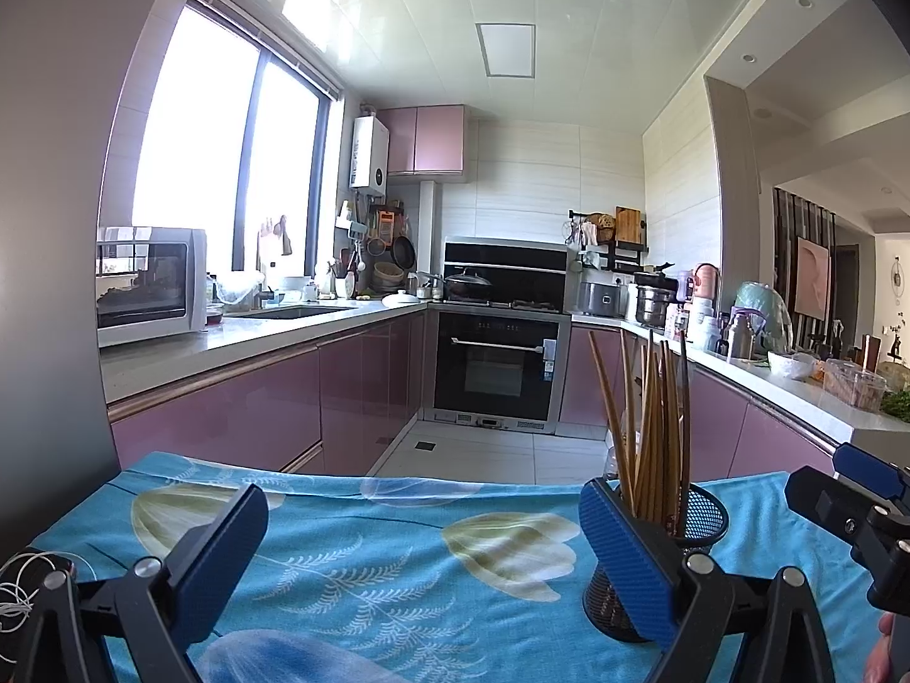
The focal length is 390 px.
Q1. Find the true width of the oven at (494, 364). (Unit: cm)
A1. I'd put it at 89.1 centimetres.

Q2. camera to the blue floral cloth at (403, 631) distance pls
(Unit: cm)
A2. The camera is 22.1 centimetres from the blue floral cloth at (403, 631).

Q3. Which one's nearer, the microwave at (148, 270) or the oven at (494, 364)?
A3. The microwave, I think.

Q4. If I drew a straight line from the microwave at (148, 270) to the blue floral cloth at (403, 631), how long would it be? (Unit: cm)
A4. It's about 81.9 centimetres.

